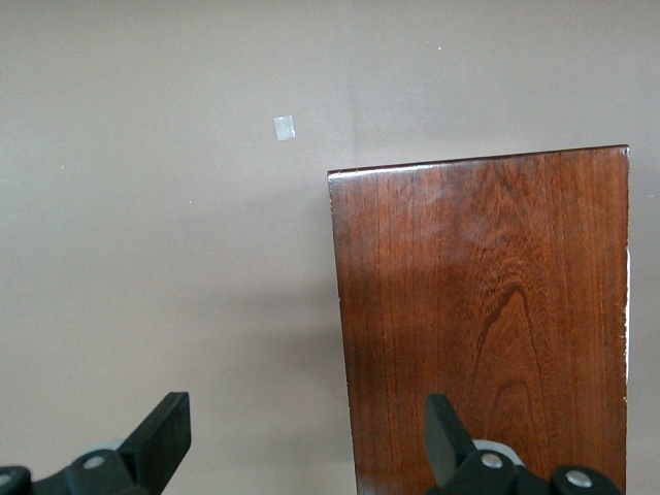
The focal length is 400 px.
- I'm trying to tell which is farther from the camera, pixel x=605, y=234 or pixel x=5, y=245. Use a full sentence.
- Of pixel x=605, y=234 and pixel x=5, y=245, the one farther from the camera is pixel x=5, y=245.
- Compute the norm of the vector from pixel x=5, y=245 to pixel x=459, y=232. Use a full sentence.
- From pixel x=5, y=245 to pixel x=459, y=232 it is 61.9 centimeters.
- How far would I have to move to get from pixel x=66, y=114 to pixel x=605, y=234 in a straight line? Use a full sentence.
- The vector from pixel x=66, y=114 to pixel x=605, y=234 has a length of 65.5 centimeters.
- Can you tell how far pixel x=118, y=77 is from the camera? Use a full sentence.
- The distance from the camera to pixel x=118, y=77 is 53.3 centimeters.
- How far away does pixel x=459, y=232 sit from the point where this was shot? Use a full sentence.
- The depth of pixel x=459, y=232 is 34.5 centimeters.
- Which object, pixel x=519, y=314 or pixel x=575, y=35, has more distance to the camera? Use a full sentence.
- Comparing pixel x=519, y=314 with pixel x=575, y=35, the object at greater depth is pixel x=575, y=35.
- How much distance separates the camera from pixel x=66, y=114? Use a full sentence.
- Along the camera's viewing axis, pixel x=66, y=114 is 54.0 centimeters out.
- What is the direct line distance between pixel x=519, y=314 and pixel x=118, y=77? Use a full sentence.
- The straight-line distance between pixel x=519, y=314 and pixel x=118, y=77 is 56.8 centimeters.
